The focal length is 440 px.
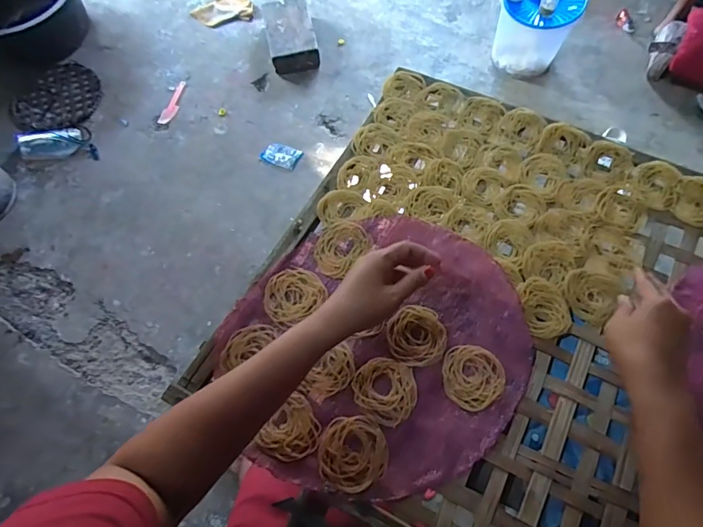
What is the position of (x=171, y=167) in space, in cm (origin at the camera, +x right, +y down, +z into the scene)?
(-74.0, -39.4, 182.4)

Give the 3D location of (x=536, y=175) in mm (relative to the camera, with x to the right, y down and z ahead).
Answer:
(261, -124, 620)

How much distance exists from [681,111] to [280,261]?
2.08 metres

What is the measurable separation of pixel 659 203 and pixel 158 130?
1.89 m

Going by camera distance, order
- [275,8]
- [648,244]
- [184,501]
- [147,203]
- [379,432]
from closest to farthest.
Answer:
[184,501] < [379,432] < [648,244] < [147,203] < [275,8]

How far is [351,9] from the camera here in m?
2.14

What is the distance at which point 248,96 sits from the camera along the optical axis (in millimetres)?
1963

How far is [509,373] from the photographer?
51.3 centimetres

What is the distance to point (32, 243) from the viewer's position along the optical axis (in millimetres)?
1781

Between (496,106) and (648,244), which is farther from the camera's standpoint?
(496,106)

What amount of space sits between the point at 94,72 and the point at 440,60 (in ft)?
5.15

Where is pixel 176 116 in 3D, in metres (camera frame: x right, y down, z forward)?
(-0.759, -0.638, 1.934)

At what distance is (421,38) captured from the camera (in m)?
2.05

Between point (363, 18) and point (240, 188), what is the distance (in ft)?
3.50

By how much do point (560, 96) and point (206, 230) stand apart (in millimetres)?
1586

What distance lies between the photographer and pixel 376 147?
25.85 inches

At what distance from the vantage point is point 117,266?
168.8cm

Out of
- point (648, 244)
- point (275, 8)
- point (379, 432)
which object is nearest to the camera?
point (379, 432)

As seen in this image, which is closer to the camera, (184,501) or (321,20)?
(184,501)

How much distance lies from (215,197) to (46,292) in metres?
0.74

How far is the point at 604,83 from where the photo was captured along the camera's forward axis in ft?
6.47

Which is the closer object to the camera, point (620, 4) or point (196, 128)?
point (196, 128)

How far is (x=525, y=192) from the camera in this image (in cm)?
61.0
